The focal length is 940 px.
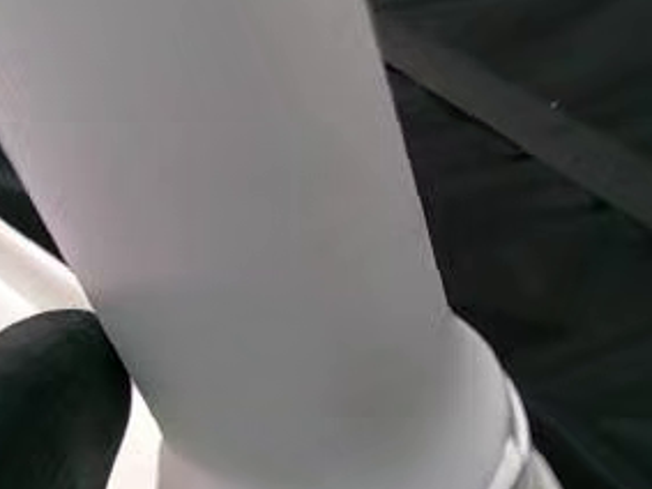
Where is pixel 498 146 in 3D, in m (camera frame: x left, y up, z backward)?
(-0.050, 0.028, -0.270)

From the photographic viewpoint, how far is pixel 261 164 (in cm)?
7.7

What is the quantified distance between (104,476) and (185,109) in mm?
38

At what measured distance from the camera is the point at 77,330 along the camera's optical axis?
0.093 m

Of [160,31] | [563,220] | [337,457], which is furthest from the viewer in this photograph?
[563,220]

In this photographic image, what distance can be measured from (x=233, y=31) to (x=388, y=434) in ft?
0.149

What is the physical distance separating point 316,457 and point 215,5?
1.87 inches

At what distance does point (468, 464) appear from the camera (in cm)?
10.3

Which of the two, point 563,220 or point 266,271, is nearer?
point 266,271

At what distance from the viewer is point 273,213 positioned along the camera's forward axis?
3.10 inches

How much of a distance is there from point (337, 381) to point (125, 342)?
21 mm

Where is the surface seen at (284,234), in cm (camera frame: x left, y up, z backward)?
(0.4, 0.1, -8.0)

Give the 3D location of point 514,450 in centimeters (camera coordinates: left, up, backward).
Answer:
(-2.2, -2.4, -11.1)

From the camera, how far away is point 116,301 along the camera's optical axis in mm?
88

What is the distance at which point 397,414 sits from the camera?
95 millimetres

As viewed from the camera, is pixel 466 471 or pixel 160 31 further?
pixel 466 471

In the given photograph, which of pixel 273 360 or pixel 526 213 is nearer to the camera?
pixel 273 360

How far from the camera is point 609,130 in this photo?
0.874 ft

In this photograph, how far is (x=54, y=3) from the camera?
6.8 centimetres

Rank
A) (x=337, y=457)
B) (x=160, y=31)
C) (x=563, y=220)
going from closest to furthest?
(x=160, y=31)
(x=337, y=457)
(x=563, y=220)

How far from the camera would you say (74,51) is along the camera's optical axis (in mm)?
70

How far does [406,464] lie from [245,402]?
0.019 metres
